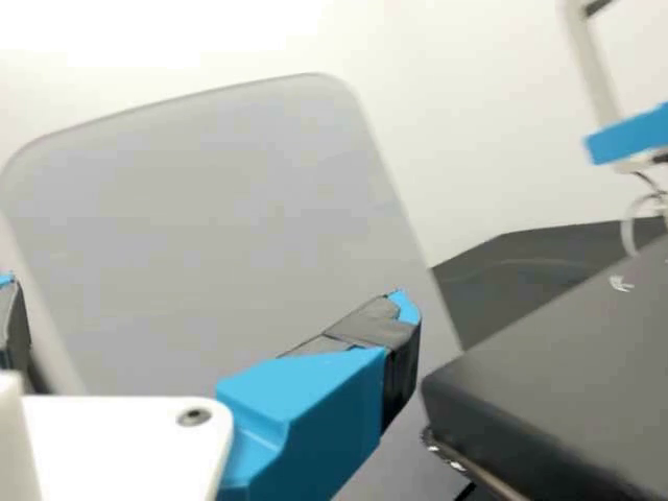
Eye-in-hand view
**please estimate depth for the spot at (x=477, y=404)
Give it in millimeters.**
275 mm

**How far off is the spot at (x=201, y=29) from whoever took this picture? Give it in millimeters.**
951 mm

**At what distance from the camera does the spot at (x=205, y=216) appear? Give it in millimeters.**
300 mm

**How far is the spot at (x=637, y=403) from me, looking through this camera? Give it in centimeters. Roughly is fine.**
23 cm

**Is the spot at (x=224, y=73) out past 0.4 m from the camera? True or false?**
true

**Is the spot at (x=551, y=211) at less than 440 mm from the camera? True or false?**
false

